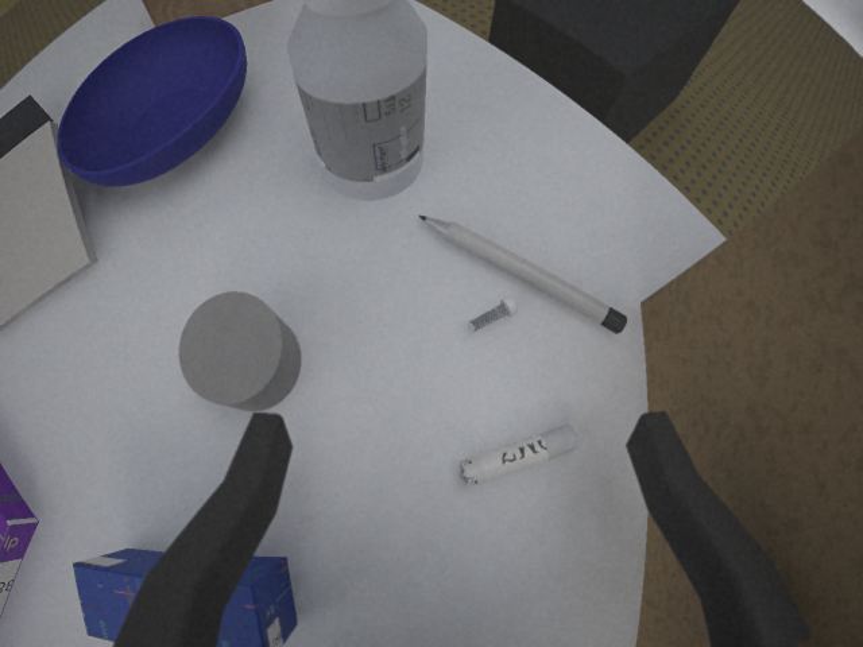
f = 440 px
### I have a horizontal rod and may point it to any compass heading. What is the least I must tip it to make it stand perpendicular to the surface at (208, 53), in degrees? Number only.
42

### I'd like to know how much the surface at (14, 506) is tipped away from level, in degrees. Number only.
90

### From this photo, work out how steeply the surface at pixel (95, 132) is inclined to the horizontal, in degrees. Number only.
46

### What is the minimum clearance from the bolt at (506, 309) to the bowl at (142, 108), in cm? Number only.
14.3

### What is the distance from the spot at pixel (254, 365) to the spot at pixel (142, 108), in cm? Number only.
18.9

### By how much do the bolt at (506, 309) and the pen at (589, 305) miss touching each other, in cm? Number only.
0.9

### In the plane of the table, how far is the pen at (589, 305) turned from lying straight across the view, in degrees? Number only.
29

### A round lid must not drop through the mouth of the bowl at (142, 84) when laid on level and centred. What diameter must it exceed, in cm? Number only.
10.7

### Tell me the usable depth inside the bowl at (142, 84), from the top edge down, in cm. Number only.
3.4

